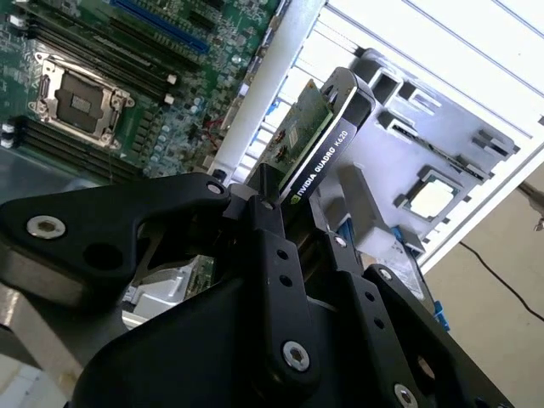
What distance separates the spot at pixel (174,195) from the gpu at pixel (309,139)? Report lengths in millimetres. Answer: 58 mm.
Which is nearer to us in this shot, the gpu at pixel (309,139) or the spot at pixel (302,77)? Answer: The gpu at pixel (309,139).
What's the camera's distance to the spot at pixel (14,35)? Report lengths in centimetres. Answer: 31.6 cm.
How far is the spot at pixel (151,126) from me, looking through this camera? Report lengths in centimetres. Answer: 37.2 cm.
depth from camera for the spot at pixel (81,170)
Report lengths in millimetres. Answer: 402 mm.
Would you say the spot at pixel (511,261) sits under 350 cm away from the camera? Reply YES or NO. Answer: YES.
